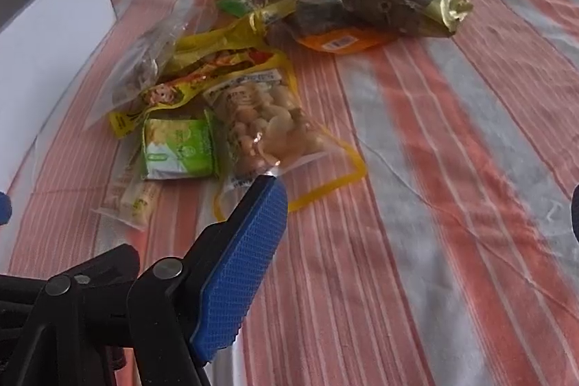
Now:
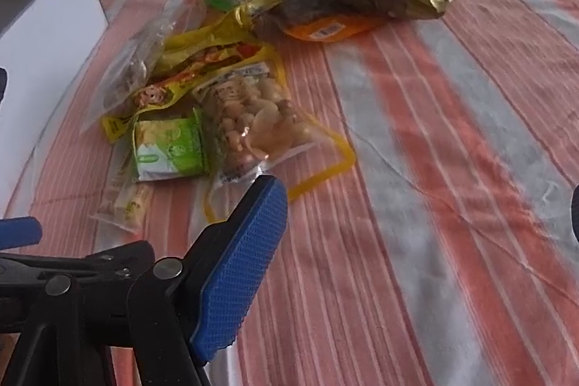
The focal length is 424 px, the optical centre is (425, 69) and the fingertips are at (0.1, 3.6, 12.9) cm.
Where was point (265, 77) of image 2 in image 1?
[277, 84]
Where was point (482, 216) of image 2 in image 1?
[488, 231]
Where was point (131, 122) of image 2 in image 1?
[140, 120]
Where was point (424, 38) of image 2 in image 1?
[435, 56]
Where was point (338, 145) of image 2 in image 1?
[349, 156]
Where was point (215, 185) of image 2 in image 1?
[225, 188]
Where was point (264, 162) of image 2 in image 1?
[275, 168]
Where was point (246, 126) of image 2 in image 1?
[259, 132]
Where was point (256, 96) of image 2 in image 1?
[269, 102]
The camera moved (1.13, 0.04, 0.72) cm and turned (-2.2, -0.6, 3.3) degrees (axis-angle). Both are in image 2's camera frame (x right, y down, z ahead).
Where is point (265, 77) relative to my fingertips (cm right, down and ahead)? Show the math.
In image 1: (277, 84)
Lens distortion: too large to triangulate
Estimated depth ≈ 29.3 cm
Right of the camera ≈ -11.7 cm
Down from the camera ≈ 0.6 cm
Offset = (right, down, depth) - fingertips = (-11.7, 0.6, 29.3) - (0.1, 3.6, 12.9) = (-11.8, -3.0, 16.4) cm
Would the fingertips close on that exact spot? no
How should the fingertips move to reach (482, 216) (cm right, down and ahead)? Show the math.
In image 1: (488, 231)
Lens distortion: too large to triangulate
Estimated depth ≈ 21.1 cm
Right of the camera ≈ 3.0 cm
Down from the camera ≈ 7.7 cm
Offset = (right, down, depth) - fingertips = (3.0, 7.7, 21.1) - (0.1, 3.6, 12.9) = (2.9, 4.1, 8.2) cm
Would the fingertips close on that exact spot? no
